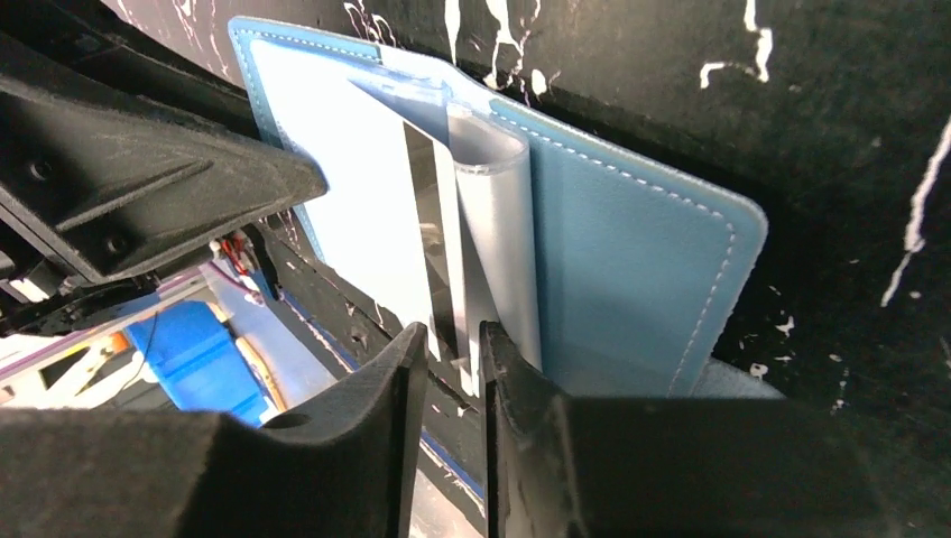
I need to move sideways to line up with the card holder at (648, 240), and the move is 4.0 cm to the right.
